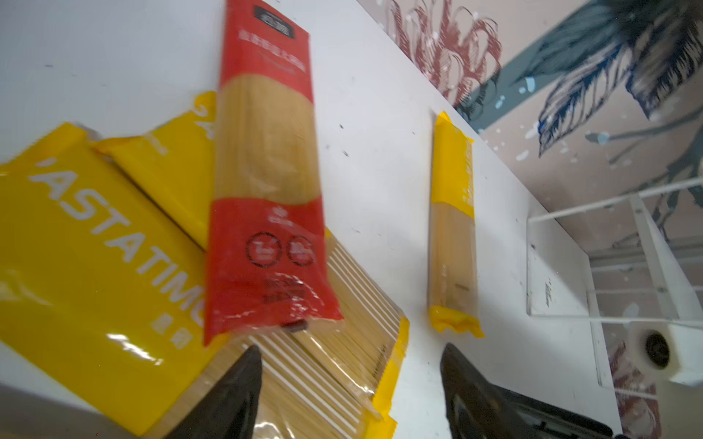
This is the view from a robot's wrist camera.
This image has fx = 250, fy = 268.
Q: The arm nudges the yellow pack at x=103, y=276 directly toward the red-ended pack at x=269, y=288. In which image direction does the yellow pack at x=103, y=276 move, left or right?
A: right
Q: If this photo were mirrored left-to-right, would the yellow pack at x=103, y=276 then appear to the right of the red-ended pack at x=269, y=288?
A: yes
